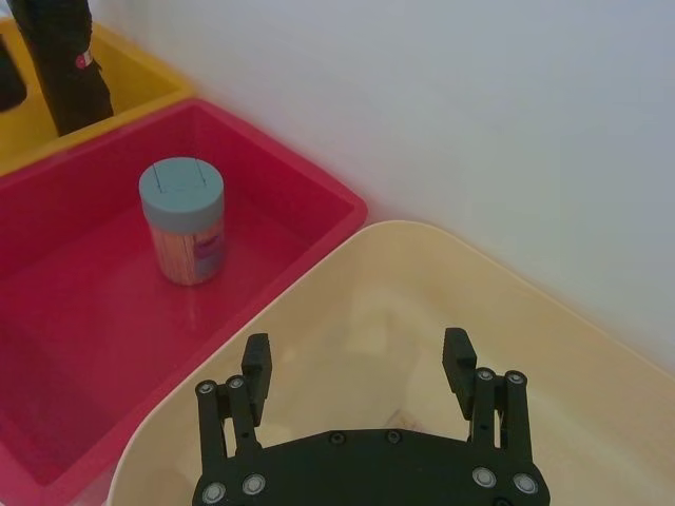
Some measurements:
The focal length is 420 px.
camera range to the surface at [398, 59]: 0.24 m
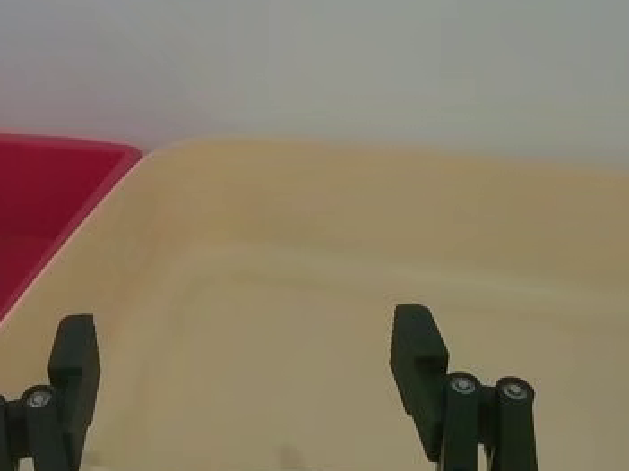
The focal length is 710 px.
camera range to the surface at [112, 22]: 0.39 m
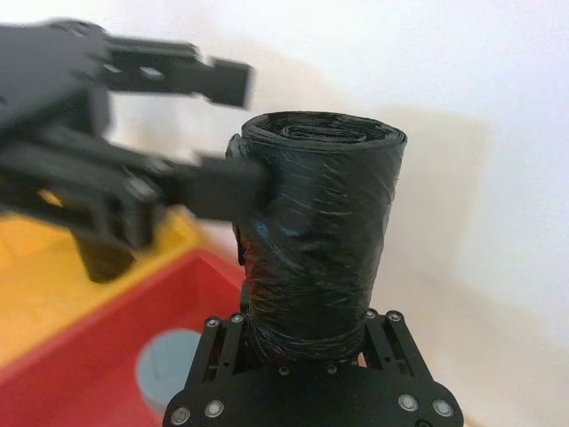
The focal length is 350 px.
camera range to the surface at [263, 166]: 0.08 m
